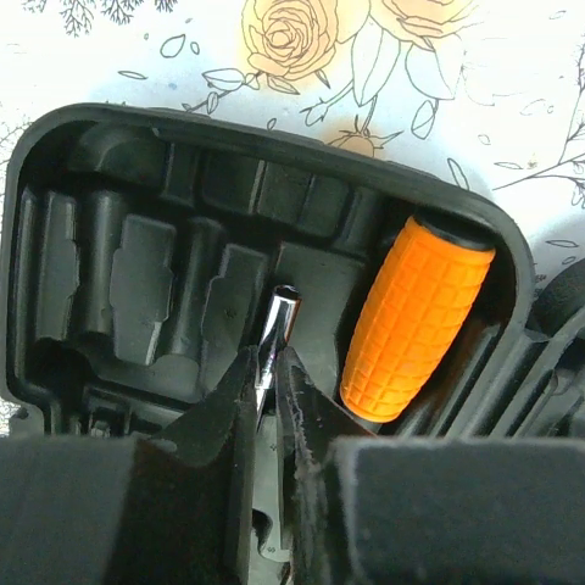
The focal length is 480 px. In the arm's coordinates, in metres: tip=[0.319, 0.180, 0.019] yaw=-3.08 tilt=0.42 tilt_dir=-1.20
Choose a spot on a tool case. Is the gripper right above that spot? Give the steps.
Tool case: at (156, 224)
Going straight down, the gripper lands at: (277, 319)
Gap right in the image ≈ -0.034 m
Gap up in the image ≈ 0.041 m
Image right, in the arm's axes = (cos(yaw), sin(yaw)) = (cos(-3.08), sin(-3.08)) = (-0.998, -0.062)
Image up, in the arm's axes = (-sin(yaw), cos(yaw)) = (0.062, -0.998)
Move = gap right · image right + gap up · image up = -0.034 · (-0.998, -0.062) + 0.041 · (0.062, -0.998) = (0.036, -0.039) m
Target = tip + move = (0.319, 0.180) + (0.036, -0.039) = (0.355, 0.141) m
Distance to move = √(0.036² + (-0.039)²) = 0.053 m
Lined up (within 0.02 m)? 0.053 ≥ 0.02, so no
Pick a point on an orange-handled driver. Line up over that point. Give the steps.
Orange-handled driver: at (424, 291)
Going straight down, the gripper lands at: (277, 319)
Gap right in the image ≈ 0.042 m
Gap up in the image ≈ 0.031 m
Image right, in the arm's axes = (cos(yaw), sin(yaw)) = (cos(-3.08), sin(-3.08)) = (-0.998, -0.062)
Image up, in the arm's axes = (-sin(yaw), cos(yaw)) = (0.062, -0.998)
Move = gap right · image right + gap up · image up = 0.042 · (-0.998, -0.062) + 0.031 · (0.062, -0.998) = (-0.040, -0.034) m
Target = tip + move = (0.319, 0.180) + (-0.040, -0.034) = (0.279, 0.146) m
Distance to move = √((-0.040)² + (-0.034)²) = 0.052 m
Lined up already (within 0.02 m)? 0.052 ≥ 0.02, so no
